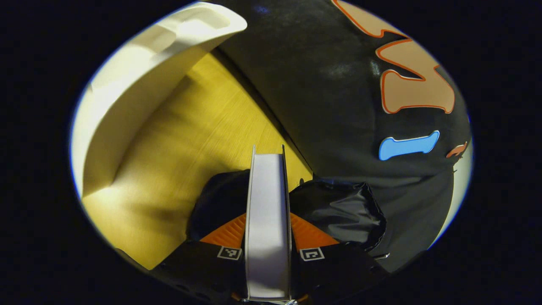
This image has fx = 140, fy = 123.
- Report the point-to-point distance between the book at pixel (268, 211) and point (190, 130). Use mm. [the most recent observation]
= 192
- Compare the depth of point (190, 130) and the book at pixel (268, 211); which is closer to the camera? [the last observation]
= book at pixel (268, 211)
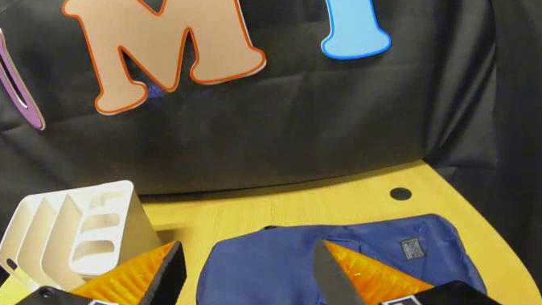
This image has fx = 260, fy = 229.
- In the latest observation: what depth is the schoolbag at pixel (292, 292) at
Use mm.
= 313
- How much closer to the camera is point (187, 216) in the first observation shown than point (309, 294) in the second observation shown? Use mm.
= 138
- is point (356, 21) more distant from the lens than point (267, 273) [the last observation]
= Yes.
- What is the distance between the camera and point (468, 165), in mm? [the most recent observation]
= 620
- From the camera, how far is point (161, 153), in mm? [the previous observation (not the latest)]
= 152
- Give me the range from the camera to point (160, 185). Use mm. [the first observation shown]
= 144
